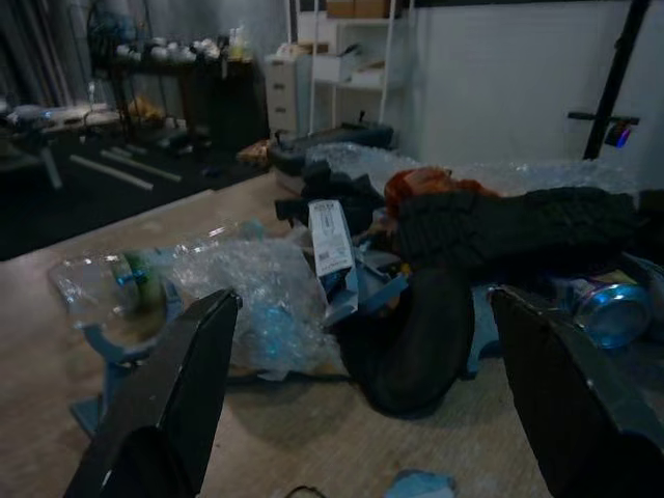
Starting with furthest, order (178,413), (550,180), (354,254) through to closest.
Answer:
(550,180) → (354,254) → (178,413)

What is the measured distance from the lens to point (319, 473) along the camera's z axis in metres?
0.28

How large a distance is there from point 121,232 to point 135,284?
21.8 centimetres

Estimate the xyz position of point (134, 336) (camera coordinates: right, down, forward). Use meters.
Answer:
(-0.184, 0.082, 0.384)

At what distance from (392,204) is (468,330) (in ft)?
0.71

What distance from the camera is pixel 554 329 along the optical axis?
81 millimetres

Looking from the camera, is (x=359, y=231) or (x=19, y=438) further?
(x=359, y=231)

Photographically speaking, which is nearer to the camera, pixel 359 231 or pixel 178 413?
pixel 178 413

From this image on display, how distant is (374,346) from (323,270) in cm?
7.7

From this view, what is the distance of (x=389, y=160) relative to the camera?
0.61 meters

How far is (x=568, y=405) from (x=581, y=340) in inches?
0.47

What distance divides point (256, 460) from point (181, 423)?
0.25m

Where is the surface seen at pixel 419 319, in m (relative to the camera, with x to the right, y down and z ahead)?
(0.069, 0.059, 0.345)

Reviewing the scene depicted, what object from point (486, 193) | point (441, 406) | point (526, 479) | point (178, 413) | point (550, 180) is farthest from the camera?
point (550, 180)

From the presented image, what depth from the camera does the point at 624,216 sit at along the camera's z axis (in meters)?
0.39

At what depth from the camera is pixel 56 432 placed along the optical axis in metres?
0.31

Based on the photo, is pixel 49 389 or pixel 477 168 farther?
pixel 477 168

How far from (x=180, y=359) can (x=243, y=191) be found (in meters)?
0.68

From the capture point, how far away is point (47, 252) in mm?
550

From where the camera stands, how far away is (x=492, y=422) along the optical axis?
1.016ft

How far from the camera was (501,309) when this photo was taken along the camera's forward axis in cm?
10.5

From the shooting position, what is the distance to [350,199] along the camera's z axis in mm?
520

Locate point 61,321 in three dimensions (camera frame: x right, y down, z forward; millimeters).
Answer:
(-275, 75, 422)
